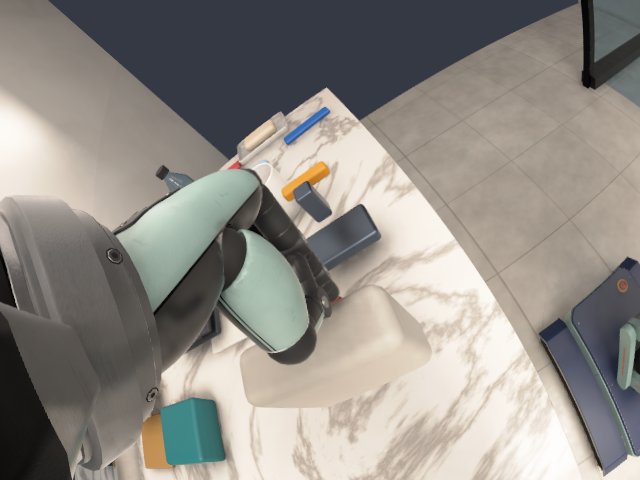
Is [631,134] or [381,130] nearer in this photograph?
[631,134]

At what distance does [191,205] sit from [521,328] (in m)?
1.239

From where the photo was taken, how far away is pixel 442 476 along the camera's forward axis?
21.7 centimetres

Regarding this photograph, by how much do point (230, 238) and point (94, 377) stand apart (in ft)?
0.203

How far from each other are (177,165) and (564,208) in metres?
1.905

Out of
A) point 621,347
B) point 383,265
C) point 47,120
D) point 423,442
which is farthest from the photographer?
point 47,120

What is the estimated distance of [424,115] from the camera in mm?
1726

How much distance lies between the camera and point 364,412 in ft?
0.985

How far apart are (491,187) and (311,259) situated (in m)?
1.422

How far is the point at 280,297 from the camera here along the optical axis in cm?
9.4

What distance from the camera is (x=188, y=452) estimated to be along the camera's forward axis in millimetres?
329

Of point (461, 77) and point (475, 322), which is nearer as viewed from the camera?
point (475, 322)

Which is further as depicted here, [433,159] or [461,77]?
[461,77]

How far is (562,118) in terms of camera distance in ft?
3.779

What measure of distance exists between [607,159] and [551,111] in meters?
0.464

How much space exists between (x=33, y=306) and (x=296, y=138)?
26.27 inches

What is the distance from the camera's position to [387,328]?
16.0cm

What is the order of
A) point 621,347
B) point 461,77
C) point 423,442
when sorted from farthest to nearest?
point 461,77 → point 621,347 → point 423,442

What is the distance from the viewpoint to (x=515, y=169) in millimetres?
1220

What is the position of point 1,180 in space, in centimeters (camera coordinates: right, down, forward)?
(-86.3, -16.1, 42.8)

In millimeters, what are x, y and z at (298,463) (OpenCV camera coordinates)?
(-28, 294, 302)

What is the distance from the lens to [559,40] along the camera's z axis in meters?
1.345

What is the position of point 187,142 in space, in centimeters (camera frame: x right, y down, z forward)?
(-79.9, -58.8, 155.6)
